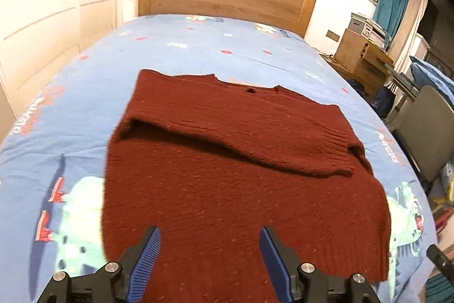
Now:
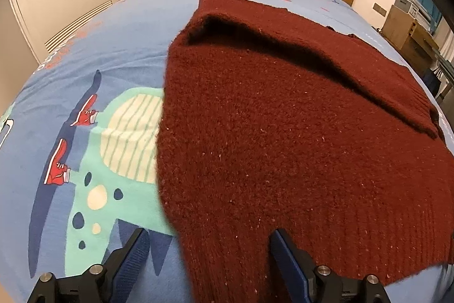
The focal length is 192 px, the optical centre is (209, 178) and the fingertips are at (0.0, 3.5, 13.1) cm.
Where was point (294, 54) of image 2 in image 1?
[196, 140]
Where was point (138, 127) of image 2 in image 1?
[91, 208]
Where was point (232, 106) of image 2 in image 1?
[143, 196]
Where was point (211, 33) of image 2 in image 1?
[138, 126]
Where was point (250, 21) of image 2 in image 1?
[163, 116]
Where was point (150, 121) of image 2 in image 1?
[97, 205]
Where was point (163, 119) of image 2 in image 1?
[102, 208]
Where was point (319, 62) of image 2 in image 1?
[214, 144]
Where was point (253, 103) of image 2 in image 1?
[156, 192]
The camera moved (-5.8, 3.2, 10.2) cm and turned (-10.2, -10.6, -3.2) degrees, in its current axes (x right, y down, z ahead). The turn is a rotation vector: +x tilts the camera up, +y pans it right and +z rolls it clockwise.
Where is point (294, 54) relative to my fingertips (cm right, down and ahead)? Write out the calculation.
Match in image 1: (196, 140)
Lens distortion: too large to triangulate
Depth by eye ≈ 16.6 cm
Right of the camera ≈ 9.4 cm
Down from the camera ≈ -13.9 cm
Offset = (right, down, depth) - fingertips = (9.4, -13.9, 16.6) - (0.0, 3.5, 13.1) = (9.4, -17.4, 3.5) cm
Between the fingers? no
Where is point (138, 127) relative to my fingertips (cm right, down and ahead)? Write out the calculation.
Match in image 1: (91, 208)
Lens distortion: too large to triangulate
Depth by eye ≈ 14.2 cm
Right of the camera ≈ -5.7 cm
Down from the camera ≈ -4.1 cm
Offset = (right, down, depth) - fingertips = (-5.7, -4.1, 14.2) - (0.0, 3.5, 13.1) = (-5.7, -7.6, 1.1) cm
Between the fingers? no
